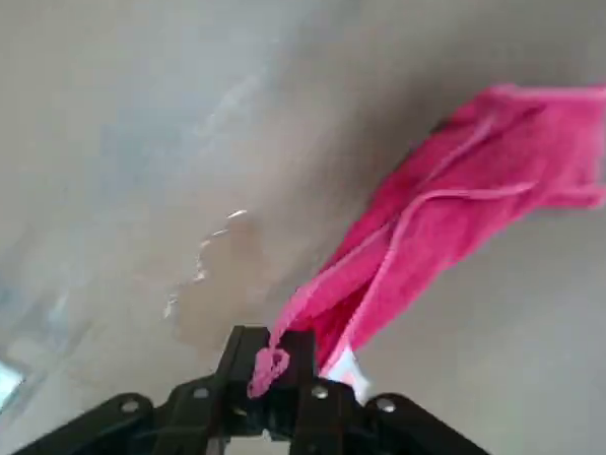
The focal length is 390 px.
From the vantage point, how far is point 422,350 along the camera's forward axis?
0.351 meters

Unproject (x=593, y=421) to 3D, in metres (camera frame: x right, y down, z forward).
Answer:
(0.280, 0.188, 0.380)

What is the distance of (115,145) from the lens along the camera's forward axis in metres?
0.281

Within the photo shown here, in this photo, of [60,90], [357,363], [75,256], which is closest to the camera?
[60,90]

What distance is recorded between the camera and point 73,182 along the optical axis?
294 mm

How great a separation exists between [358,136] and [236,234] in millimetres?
119

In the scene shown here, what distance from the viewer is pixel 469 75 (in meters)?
0.256

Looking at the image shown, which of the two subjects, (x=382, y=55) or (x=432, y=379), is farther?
(x=432, y=379)

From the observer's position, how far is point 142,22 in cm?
24.8

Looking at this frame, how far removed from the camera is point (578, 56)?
0.821 feet

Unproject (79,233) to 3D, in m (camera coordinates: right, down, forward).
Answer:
(-0.179, 0.004, 0.311)

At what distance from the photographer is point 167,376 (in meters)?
0.372

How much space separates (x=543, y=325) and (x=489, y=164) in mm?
173

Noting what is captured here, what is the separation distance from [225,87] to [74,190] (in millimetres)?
143

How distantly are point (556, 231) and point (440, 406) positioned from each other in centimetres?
19.7

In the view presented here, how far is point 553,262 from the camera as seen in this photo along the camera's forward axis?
0.311 meters

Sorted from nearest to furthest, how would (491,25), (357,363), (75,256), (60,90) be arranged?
(491,25) → (60,90) → (75,256) → (357,363)

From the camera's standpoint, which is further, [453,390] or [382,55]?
[453,390]

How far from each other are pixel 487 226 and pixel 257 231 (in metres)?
0.167

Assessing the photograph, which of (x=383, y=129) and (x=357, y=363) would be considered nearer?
(x=383, y=129)

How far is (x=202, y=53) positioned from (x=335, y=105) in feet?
0.308

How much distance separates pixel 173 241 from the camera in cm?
31.2

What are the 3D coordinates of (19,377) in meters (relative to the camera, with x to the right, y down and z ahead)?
(-0.276, 0.146, 0.377)
